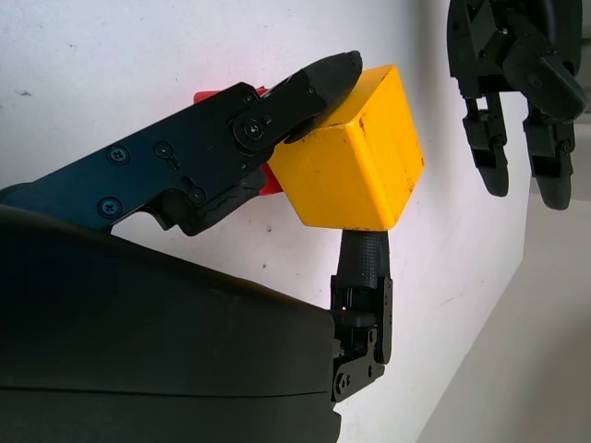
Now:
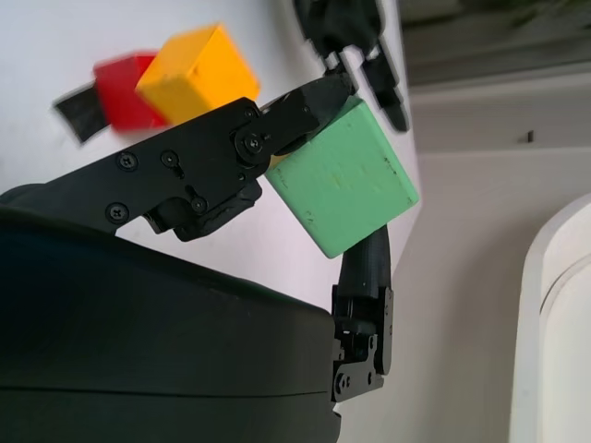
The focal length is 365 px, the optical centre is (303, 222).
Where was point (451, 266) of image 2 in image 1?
[536, 335]
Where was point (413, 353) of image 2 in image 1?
[474, 429]
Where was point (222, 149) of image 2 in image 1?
on the gripper
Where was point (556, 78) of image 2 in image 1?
out of view
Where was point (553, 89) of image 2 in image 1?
out of view
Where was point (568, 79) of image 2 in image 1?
out of view
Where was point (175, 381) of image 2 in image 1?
on the gripper
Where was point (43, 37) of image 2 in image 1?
[140, 64]
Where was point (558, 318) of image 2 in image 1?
out of view
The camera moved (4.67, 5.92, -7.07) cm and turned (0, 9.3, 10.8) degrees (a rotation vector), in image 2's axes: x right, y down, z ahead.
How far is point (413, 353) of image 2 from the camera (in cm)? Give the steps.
Same point in image 1: (474, 429)
Lens distortion: small
Without the rotation = (474, 429) rotated by (0, -9.3, -10.8) degrees = (439, 387)
Disparity in y = 387 − 353 = 34 px
Pixels from centre = 387 − 222 = 165 px
Depth = (focal length × move down − pixels from centre × move ahead) / disparity = (365 × 5.92 − 165 × (-7.07)) / 34 = (2160.8 − (-1166.55)) / 34 = 3327.35 / 34 = 97.9 cm
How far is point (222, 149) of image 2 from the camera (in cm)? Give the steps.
Same point in image 1: it moves with the camera, so can't triangulate
Depth ≈ 8.6 cm
